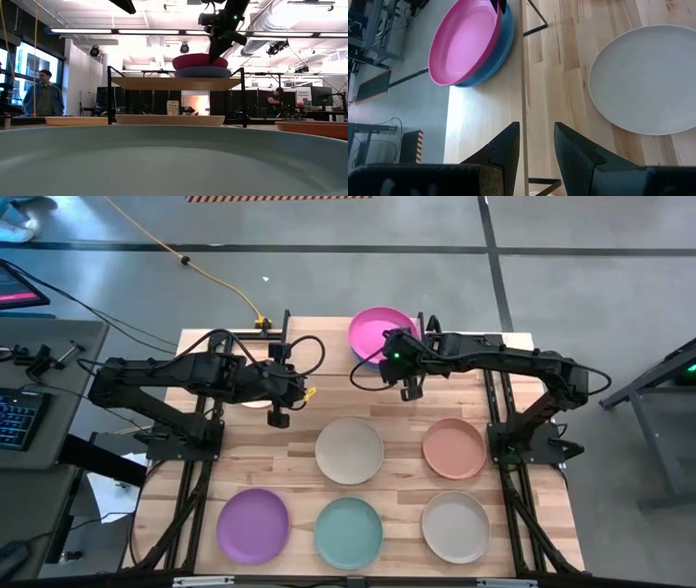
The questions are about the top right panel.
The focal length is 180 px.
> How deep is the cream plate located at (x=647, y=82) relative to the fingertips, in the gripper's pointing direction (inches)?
8.9
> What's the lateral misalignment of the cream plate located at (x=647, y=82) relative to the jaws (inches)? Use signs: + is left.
-8.8
